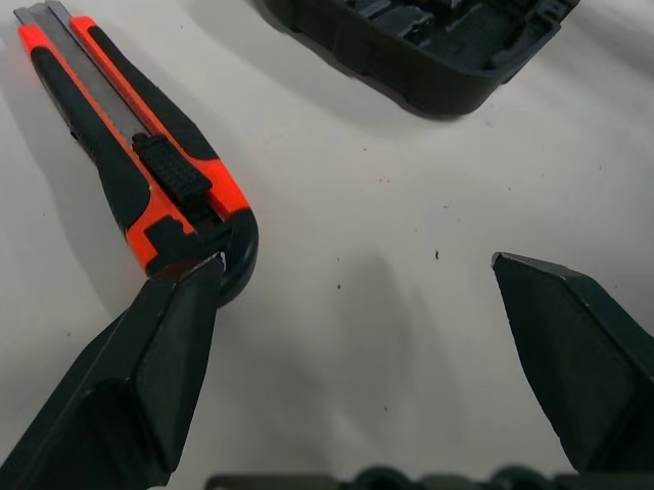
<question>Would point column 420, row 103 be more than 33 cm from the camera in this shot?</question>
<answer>Nope</answer>
